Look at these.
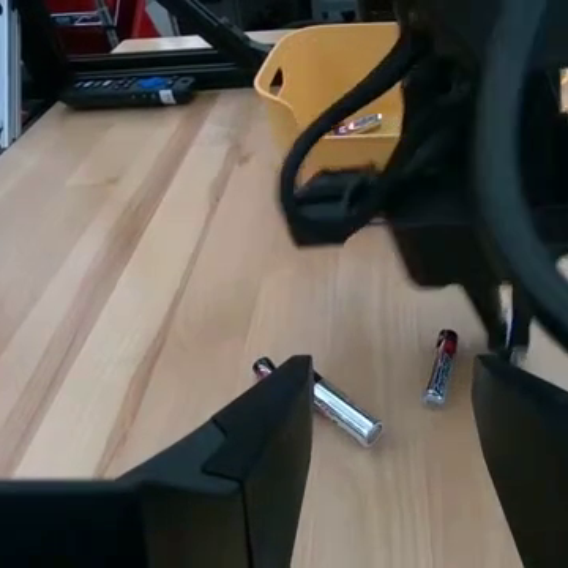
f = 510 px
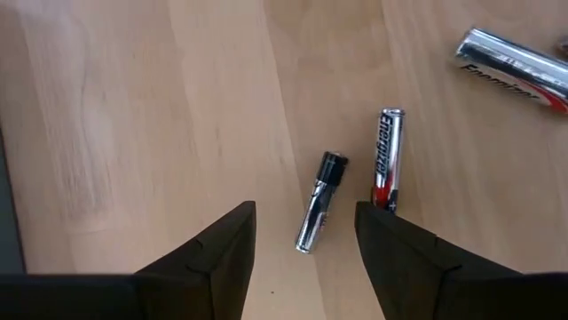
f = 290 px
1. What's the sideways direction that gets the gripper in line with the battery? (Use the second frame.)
right
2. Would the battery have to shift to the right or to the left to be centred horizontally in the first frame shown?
left
